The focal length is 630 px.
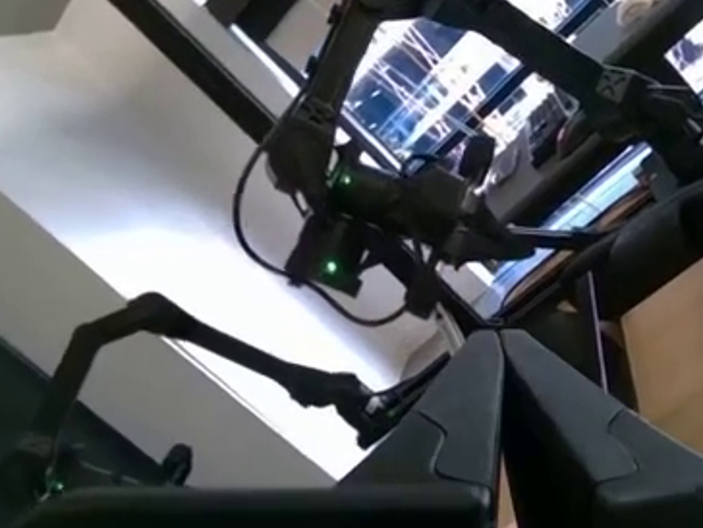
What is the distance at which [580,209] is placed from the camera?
38.55 inches

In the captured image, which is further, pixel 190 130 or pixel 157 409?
pixel 190 130

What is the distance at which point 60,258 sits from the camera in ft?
9.38

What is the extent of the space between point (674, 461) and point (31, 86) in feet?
11.90

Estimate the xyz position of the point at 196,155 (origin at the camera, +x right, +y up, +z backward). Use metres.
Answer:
(-0.784, 0.562, -3.389)

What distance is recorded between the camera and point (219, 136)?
3.49 meters

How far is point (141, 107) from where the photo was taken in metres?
3.43

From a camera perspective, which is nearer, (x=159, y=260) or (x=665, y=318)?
(x=665, y=318)

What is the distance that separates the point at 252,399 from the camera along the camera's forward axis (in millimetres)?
2849

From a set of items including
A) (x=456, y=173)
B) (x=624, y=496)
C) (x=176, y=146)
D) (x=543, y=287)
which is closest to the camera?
(x=624, y=496)

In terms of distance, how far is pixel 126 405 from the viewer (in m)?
2.94

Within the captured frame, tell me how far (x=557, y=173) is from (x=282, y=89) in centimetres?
275.0

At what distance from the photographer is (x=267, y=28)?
3562 mm

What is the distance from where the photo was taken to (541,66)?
67.2 cm

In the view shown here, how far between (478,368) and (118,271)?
2.95 m

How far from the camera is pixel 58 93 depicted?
3.27 metres

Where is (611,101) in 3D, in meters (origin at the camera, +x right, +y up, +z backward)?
(0.296, 0.185, -0.676)

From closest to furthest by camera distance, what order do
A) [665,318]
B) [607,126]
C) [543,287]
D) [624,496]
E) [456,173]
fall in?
[624,496] → [665,318] → [456,173] → [607,126] → [543,287]

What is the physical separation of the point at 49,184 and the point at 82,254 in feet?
1.25

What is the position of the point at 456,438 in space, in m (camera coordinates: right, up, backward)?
(0.011, -0.019, -0.067)

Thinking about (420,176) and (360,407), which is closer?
(420,176)

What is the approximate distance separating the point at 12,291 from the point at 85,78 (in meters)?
1.16

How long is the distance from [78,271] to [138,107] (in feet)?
3.33
